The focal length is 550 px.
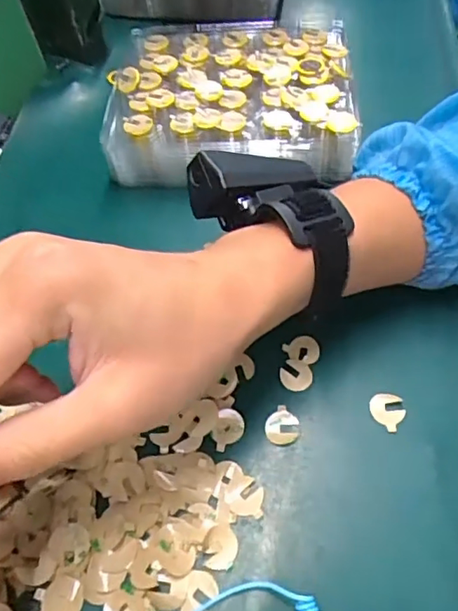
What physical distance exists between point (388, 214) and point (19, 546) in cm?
23.1

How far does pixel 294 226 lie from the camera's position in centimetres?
24.6

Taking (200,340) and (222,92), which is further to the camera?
(222,92)

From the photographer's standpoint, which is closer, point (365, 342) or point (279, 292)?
point (279, 292)

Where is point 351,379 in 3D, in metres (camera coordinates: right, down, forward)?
(0.066, 0.039, 0.298)

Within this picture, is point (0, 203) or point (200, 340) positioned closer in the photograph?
point (200, 340)

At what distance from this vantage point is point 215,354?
8.60 inches

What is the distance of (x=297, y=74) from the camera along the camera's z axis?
375mm

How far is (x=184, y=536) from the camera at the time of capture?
0.257 m

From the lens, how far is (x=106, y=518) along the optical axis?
0.870ft

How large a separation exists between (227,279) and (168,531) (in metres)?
0.120

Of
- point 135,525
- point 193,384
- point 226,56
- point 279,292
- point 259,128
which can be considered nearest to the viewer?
point 193,384

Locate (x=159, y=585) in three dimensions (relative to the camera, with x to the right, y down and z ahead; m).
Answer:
(-0.029, 0.119, 0.249)

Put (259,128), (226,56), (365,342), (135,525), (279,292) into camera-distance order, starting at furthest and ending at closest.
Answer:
(226,56) > (259,128) > (365,342) > (135,525) > (279,292)

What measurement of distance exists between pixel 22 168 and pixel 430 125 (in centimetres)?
30.1

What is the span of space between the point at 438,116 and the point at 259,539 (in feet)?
0.870

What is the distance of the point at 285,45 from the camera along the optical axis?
0.397 m

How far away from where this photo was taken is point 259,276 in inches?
9.15

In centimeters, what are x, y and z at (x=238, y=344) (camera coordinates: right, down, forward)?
(0.4, 1.6, 22.9)

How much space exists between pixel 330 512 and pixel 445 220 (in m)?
0.153

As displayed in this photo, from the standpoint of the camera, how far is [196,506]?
267mm

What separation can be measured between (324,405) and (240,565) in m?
0.085

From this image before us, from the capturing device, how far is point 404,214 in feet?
0.891
